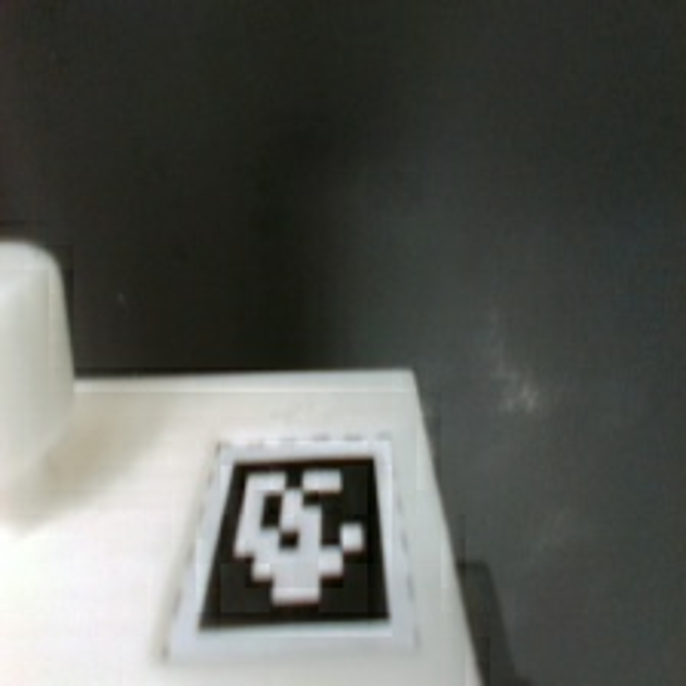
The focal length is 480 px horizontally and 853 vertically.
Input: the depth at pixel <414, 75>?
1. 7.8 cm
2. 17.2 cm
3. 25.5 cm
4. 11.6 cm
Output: 4
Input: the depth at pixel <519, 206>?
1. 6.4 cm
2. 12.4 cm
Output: 2
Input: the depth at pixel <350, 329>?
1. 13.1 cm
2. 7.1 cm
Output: 1
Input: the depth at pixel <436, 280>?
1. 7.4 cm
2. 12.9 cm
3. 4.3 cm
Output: 2
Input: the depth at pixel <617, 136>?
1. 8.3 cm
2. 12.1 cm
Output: 2
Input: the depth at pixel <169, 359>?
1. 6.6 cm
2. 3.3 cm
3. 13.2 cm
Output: 3
